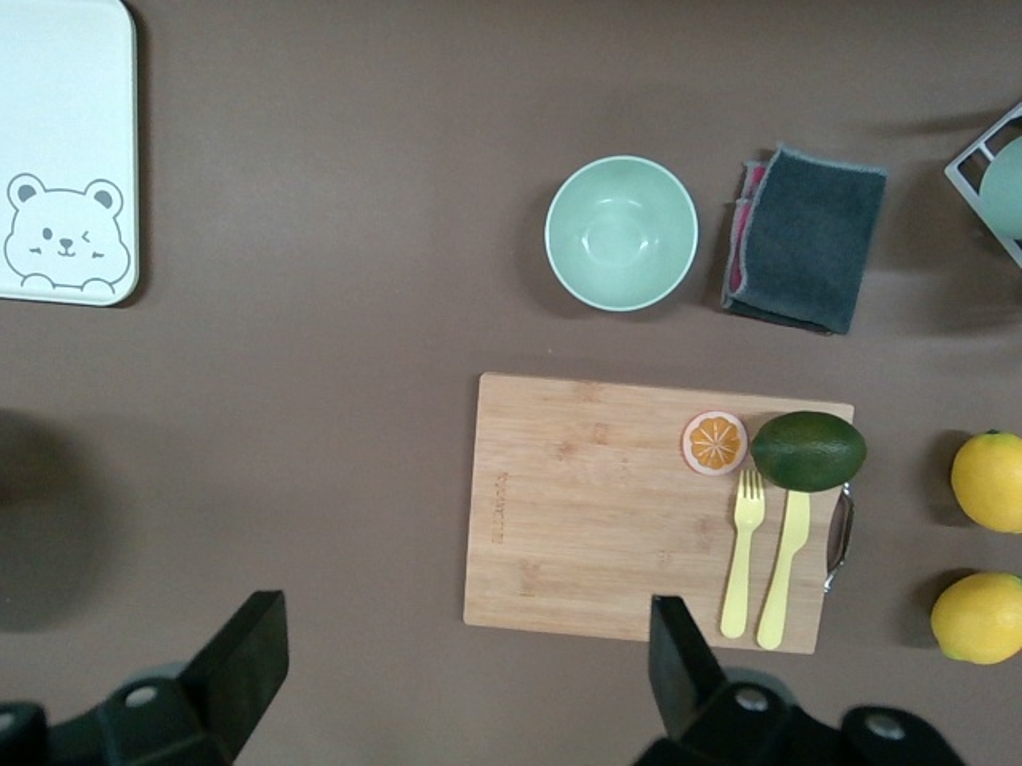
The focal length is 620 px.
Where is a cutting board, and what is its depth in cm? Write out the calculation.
Pixel: (594, 519)
Edge pixels: (646, 639), (666, 388)
Span in pixels = sqrt((666 - 646)**2 + (639 - 388)**2) = 252 px
Physical span ~ 23.8 cm
Depth = focal length * physical span / span in pixels = 620 * 23.8 / 252 = 58.6 cm
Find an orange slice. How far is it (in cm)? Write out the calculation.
Pixel: (714, 439)
Edge pixels: (714, 410), (714, 474)
Span in pixels = 474 - 410 = 64 px
Physical span ~ 5.7 cm
Depth = focal length * physical span / span in pixels = 620 * 5.7 / 64 = 55.2 cm
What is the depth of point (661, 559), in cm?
56.6
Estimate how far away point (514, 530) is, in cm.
56.8
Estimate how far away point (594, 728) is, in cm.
60.2
